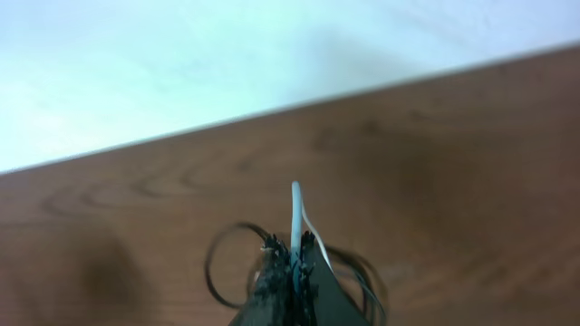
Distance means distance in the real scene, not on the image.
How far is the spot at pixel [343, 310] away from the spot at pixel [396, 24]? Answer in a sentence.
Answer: I'd say 46.1 centimeters.
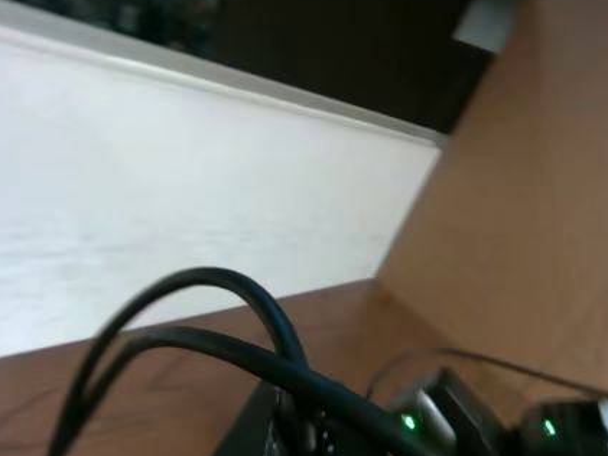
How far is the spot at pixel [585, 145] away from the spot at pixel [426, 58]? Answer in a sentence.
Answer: I'd say 35.6 centimeters.
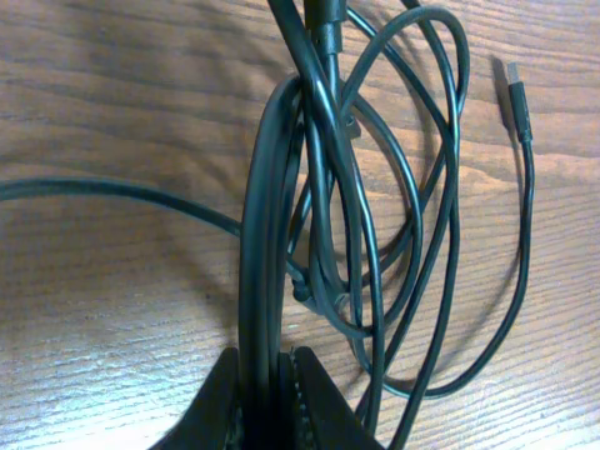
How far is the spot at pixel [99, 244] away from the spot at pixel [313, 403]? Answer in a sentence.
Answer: I'd say 10.7 centimeters.
